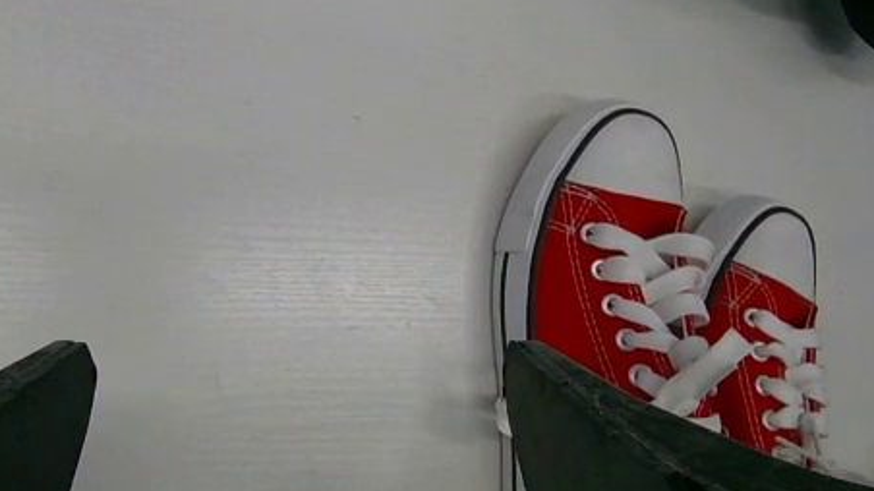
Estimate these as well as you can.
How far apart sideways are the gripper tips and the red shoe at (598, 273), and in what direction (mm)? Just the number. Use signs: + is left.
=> -124
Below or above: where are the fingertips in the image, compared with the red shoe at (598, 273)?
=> below
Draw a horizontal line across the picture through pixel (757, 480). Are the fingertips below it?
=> no
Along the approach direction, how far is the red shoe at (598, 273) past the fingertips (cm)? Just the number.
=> 12.3
